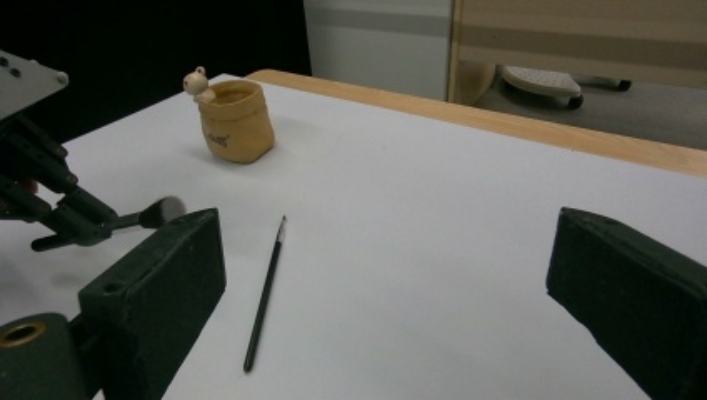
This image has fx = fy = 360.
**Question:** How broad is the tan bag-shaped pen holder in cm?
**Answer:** 7.6

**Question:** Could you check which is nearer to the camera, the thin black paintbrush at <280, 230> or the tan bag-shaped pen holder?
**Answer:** thin black paintbrush

